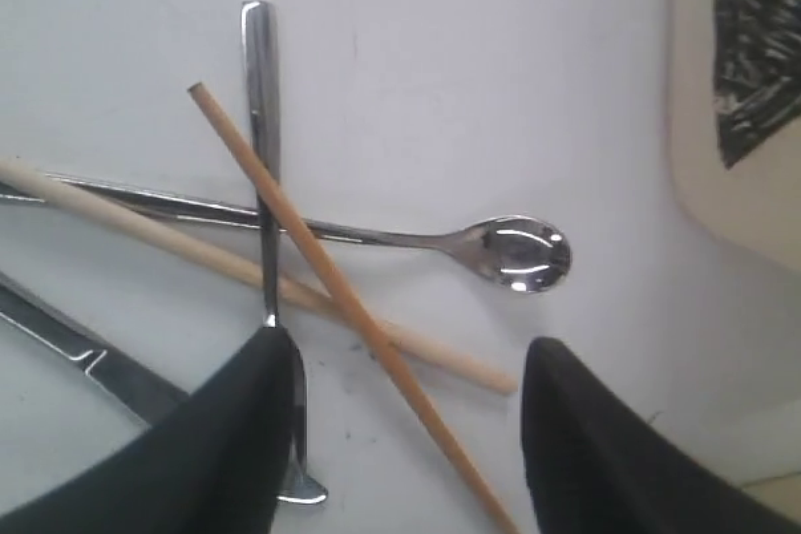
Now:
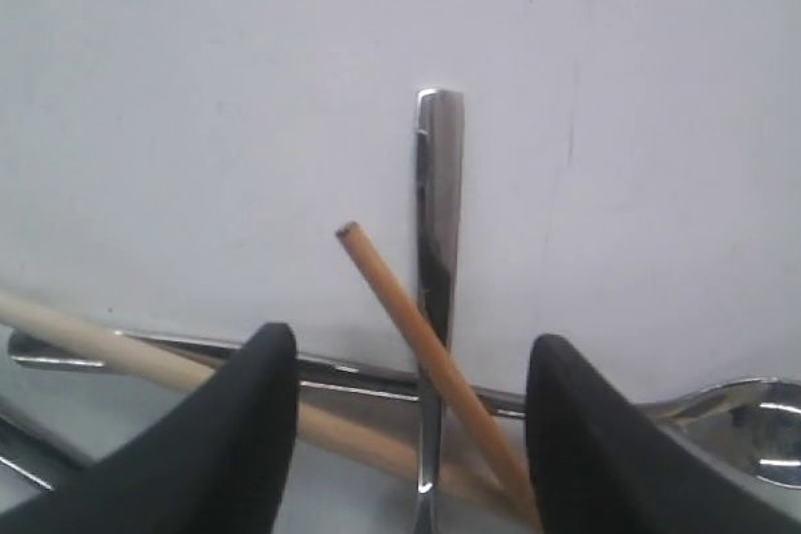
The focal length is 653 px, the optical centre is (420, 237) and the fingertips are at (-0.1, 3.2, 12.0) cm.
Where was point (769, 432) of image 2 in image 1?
[506, 251]
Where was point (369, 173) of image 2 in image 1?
[210, 61]
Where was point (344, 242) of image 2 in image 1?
[193, 95]
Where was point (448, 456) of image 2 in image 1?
[285, 270]
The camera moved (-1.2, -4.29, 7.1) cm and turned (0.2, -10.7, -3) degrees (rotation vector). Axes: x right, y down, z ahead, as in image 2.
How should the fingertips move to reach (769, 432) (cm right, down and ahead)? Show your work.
Same point in image 1: (506, 251)
Lens distortion: small
Without the rotation = (506, 251) rotated by (-0.2, 10.7, 3) degrees = (634, 262)
Shift in y = 262 − 432 = -170 px
Pixels from centre = 262 − 237 = 25 px
Depth = (focal length × move down − pixels from centre × move ahead) ÷ shift = (653 × (-4.29) − 25 × 7.1) ÷ (-170) = (-2801.37 − 177.5) ÷ (-170) = -2978.87 ÷ (-170) = 17.5 cm
Right of the camera ≈ 9.2 cm
Down from the camera ≈ 5.2 cm
Offset = (right, down, depth) − fingertips = (9.2, 5.2, 17.5) − (-0.1, 3.2, 12.0) = (9.3, 2.0, 5.5) cm
Between the fingers? no
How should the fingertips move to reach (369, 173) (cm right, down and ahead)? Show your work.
Same point in image 1: (210, 61)
Lens distortion: small
Without the rotation = (210, 61) rotated by (-0.2, 10.7, 3) degrees = (347, 63)
Shift in y = 63 − 173 = -110 px
Pixels from centre = 63 − 237 = -174 px
Depth = (focal length × move down − pixels from centre × move ahead) ÷ shift = (653 × (-4.29) − (-174) × 7.1) ÷ (-110) = (-2801.37 − (-1235.4)) ÷ (-110) = -1565.97 ÷ (-110) = 14.2 cm
Right of the camera = (x − centre x) × depth ÷ focal length = (369 − 420) × 14.2 ÷ 653 = -1.1 cm
Down from the camera = (y − centre y) × depth ÷ focal length = (173 − 237) × 14.2 ÷ 653 = -1.4 cm
Offset = (right, down, depth) − fingertips = (-1.1, -1.4, 14.2) − (-0.1, 3.2, 12.0) = (-1.0, -4.6, 2.2) cm
Between the fingers? no
